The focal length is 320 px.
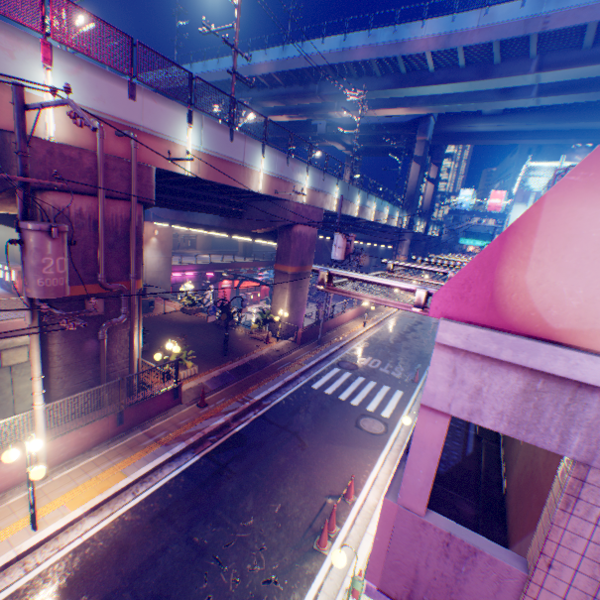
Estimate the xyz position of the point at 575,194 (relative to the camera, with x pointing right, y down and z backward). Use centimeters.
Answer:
(178, -68, -209)

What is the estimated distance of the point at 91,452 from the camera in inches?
393

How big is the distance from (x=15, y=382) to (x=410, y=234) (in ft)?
157

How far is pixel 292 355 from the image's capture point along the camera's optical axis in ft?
64.7

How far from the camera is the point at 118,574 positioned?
702 centimetres

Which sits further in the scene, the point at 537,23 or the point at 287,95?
the point at 287,95

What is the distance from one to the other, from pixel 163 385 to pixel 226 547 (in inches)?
257

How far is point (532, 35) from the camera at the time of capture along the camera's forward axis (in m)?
25.3

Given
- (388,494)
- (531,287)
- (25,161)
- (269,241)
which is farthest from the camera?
(269,241)

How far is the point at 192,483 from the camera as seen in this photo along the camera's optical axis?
9.68 m

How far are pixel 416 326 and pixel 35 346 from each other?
96.3 ft

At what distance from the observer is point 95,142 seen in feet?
33.6

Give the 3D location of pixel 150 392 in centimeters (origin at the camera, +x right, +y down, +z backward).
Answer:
(-546, 336, -1144)

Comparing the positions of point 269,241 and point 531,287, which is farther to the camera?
point 269,241

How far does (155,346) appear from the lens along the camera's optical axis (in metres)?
17.9

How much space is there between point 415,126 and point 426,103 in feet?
29.5

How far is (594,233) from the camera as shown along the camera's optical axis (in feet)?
6.78

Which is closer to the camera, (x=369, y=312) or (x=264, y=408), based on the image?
(x=264, y=408)

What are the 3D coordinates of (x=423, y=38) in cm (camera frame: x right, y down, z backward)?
(1124, -2378, -2911)

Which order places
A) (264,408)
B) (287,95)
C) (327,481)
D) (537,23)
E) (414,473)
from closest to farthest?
(414,473), (327,481), (264,408), (537,23), (287,95)

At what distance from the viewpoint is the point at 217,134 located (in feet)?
47.1

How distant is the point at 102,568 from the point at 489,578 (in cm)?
837

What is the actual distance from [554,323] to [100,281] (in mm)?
11763
